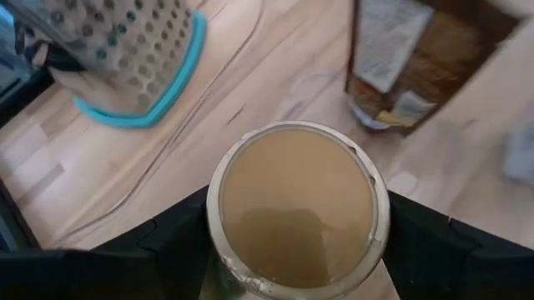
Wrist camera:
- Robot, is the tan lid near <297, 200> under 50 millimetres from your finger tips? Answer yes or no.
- yes
